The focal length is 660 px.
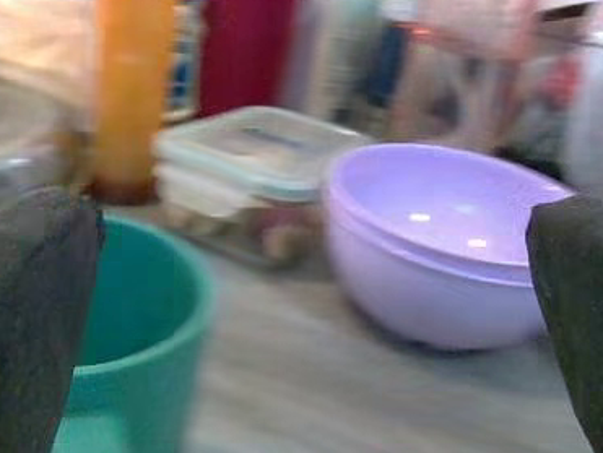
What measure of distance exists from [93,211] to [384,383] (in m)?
0.231

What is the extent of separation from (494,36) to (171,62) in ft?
0.678

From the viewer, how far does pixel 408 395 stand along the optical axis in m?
0.300

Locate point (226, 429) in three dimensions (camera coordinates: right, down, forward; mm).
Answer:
(-29, 79, 259)

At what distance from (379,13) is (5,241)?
52.6 centimetres

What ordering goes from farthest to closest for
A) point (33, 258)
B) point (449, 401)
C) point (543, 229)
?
point (449, 401), point (543, 229), point (33, 258)

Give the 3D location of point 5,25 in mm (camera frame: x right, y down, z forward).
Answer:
(-204, -139, 440)

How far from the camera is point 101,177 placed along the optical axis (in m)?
0.425

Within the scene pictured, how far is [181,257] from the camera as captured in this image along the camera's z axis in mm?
198

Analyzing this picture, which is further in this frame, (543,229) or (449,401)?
(449,401)

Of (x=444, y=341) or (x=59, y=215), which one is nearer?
(x=59, y=215)

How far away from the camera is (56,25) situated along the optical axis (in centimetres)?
45.7

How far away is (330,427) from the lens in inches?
10.67

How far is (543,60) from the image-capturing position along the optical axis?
0.475 metres

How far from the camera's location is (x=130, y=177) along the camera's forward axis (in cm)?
42.9

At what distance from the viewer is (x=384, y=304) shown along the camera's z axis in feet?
1.055

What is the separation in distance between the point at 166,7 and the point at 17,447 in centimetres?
36.7

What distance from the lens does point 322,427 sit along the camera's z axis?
0.270 meters

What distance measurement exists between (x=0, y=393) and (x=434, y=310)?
0.260 metres

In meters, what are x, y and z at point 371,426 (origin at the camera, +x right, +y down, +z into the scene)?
(0.029, 0.083, 0.277)

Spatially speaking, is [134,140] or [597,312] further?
[134,140]

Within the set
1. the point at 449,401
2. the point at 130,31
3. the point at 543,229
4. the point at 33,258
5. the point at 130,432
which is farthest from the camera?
the point at 130,31

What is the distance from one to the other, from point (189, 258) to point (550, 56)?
37.5cm
